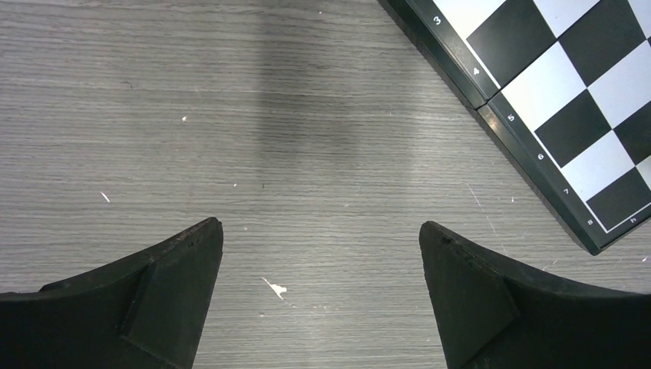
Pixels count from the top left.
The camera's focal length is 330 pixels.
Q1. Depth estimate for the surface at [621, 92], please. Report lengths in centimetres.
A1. 16.9

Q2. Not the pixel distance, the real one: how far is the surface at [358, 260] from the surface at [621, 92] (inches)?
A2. 6.8

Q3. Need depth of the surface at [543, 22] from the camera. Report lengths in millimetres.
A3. 152

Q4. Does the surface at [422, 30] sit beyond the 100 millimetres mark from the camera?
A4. Yes.

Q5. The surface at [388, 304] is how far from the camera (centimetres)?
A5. 24.3

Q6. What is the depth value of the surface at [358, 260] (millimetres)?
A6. 224

